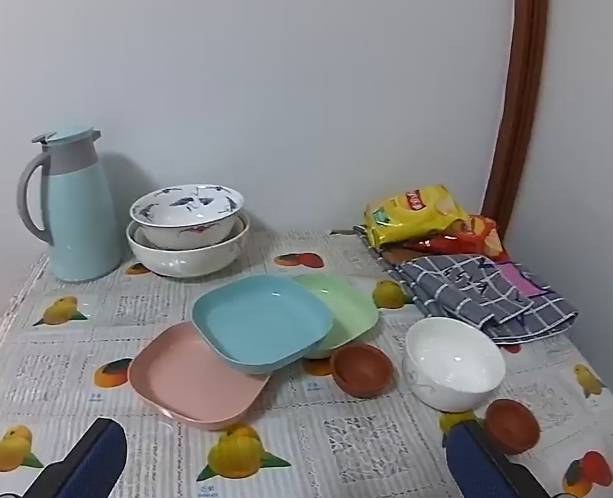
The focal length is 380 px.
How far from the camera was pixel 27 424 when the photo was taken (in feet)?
0.975

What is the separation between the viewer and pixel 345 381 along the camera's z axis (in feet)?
1.327

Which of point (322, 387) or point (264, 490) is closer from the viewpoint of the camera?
point (264, 490)

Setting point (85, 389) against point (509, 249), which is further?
point (509, 249)

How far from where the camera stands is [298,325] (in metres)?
0.428

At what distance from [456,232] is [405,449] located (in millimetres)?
455

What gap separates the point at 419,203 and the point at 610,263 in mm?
388

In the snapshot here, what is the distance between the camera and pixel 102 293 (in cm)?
51.3

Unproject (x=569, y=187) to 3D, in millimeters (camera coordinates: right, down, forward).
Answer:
(530, -148, 640)

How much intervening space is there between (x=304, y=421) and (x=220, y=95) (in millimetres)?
534

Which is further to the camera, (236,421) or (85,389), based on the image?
(85,389)

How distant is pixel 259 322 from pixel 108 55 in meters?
0.510

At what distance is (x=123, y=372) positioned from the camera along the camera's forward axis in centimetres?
38.6

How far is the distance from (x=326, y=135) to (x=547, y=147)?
18.71 inches

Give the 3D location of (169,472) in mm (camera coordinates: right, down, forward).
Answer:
(-124, 198, 287)

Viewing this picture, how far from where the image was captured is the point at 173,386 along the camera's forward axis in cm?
37.3

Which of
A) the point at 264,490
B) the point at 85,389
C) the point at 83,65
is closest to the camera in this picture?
the point at 264,490

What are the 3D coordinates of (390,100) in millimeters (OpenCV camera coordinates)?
(162, -293, 698)

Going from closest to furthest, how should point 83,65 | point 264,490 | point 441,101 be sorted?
point 264,490 < point 83,65 < point 441,101

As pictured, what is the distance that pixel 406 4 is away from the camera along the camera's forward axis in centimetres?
61.0

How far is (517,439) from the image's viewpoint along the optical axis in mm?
330

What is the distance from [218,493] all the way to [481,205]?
839mm

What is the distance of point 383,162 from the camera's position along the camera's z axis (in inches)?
29.79
